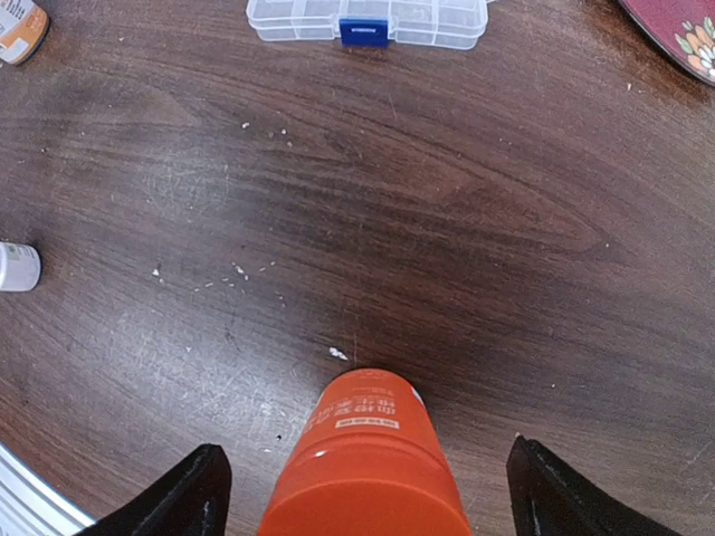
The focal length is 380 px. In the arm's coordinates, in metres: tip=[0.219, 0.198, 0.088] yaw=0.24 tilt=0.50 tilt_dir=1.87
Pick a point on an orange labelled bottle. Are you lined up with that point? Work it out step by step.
Orange labelled bottle: at (365, 471)
Going straight down, the gripper lands at: (369, 468)
Offset right in the picture ≈ 0.000 m
Offset up in the picture ≈ 0.009 m
Picture right, in the arm's axes = (cos(yaw), sin(yaw)) = (cos(0.24), sin(0.24)) = (0.971, 0.238)
Picture up, in the arm's axes = (-sin(yaw), cos(yaw)) = (-0.238, 0.971)
Move = offset right × picture right + offset up × picture up = 0.000 × (0.971, 0.238) + 0.009 × (-0.238, 0.971) = (-0.002, 0.009) m
Target = tip + move = (0.219, 0.198) + (-0.002, 0.009) = (0.217, 0.207) m
Length of the move = √((-0.002)² + 0.009²) = 0.009 m
Lined up (within 0.02 m)? 0.009 < 0.02, so yes
